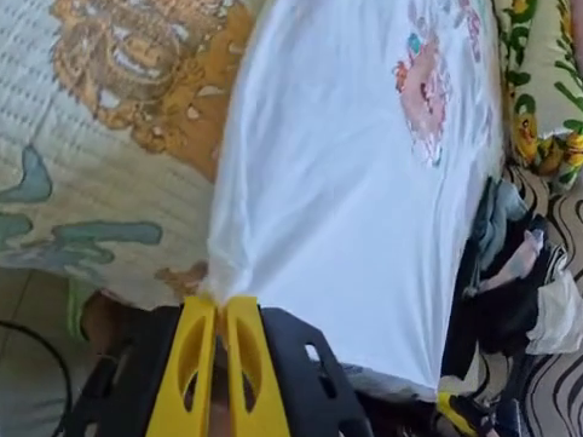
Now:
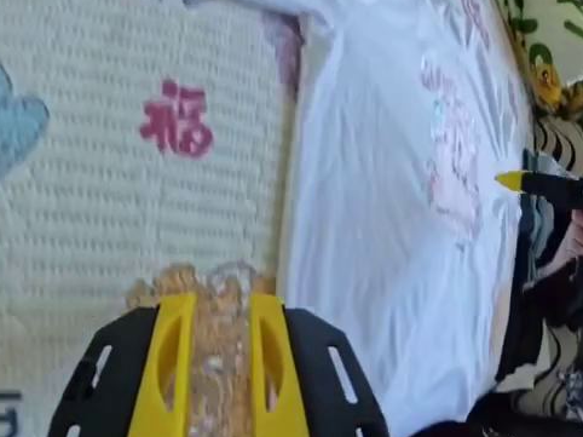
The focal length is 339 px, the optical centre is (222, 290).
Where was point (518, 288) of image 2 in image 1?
[460, 288]
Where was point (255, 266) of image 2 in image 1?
out of view
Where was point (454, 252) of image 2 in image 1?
[414, 161]
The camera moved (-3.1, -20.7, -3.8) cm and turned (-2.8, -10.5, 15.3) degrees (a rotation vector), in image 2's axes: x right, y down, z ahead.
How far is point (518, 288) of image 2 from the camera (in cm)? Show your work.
Match in image 1: (460, 288)
Lens distortion: too large to triangulate
Depth ≈ 62.3 cm
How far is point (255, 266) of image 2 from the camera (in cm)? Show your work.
Match in image 1: out of view, so can't triangulate
Depth ≈ 21.5 cm
